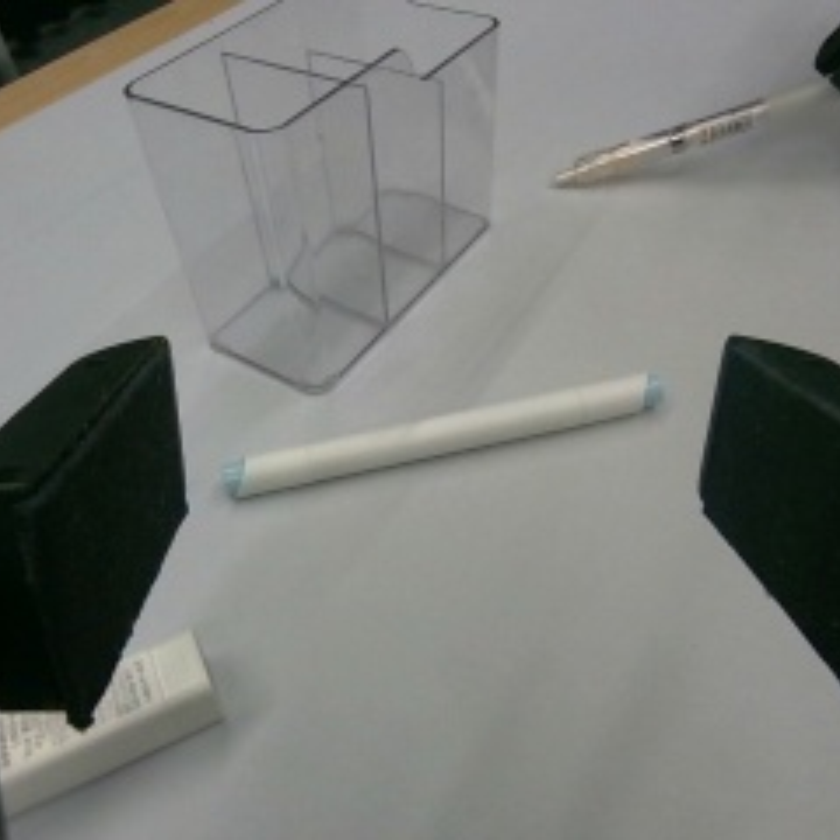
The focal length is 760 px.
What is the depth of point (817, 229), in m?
0.319
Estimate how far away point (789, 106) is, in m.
0.350
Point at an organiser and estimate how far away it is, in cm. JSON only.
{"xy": [316, 117], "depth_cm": 21.0}
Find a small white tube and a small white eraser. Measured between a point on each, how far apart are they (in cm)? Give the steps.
Small white tube: at (554, 411), depth: about 24.9 cm
Small white eraser: at (159, 708), depth: about 18.4 cm
Offset across the image: about 13.2 cm
Depth offset = 24.9 - 18.4 = 6.5 cm
Total distance = sqrt(offset across the image^2 + depth offset^2) = sqrt(13.2^2 + 6.5^2) = 14.7 cm
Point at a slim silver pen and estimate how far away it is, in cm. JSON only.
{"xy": [635, 152], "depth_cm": 34.7}
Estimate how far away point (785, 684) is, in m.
0.194
